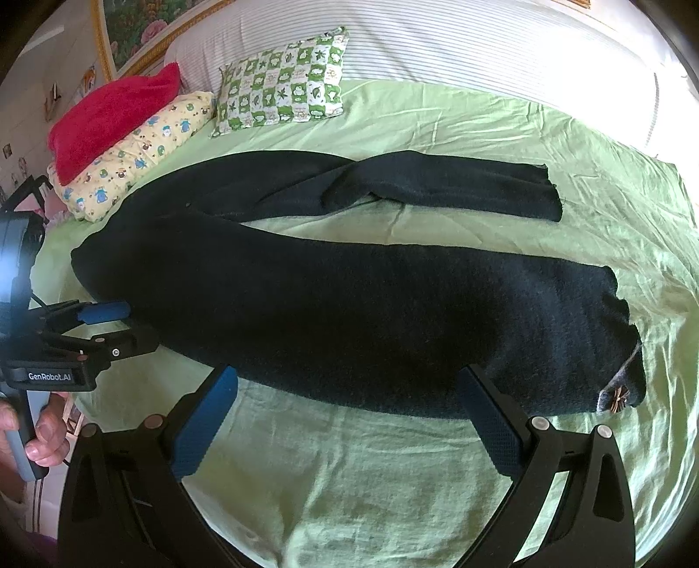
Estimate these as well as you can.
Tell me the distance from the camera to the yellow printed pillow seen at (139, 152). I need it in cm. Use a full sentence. From where the picture was taken, the yellow printed pillow seen at (139, 152) is about 45.9 cm away.
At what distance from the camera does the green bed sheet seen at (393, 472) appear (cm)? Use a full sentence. The distance between the camera and the green bed sheet seen at (393, 472) comes out to 10.7 cm.
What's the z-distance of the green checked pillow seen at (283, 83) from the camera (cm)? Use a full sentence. The range from the camera to the green checked pillow seen at (283, 83) is 43.0 cm.
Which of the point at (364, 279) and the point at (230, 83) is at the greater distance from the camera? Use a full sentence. Of the point at (364, 279) and the point at (230, 83), the one sitting further away is the point at (230, 83).
